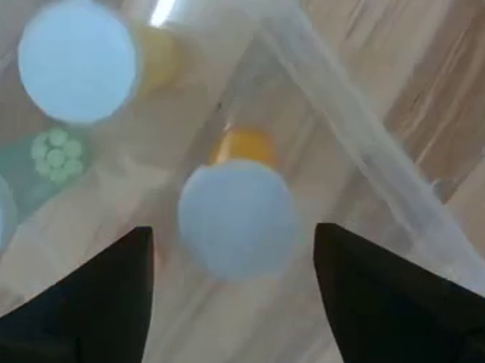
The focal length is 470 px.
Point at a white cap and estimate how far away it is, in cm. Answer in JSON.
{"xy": [77, 55], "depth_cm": 9.7}
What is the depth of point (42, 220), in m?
0.183
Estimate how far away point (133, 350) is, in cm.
8.6
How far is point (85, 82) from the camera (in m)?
0.098
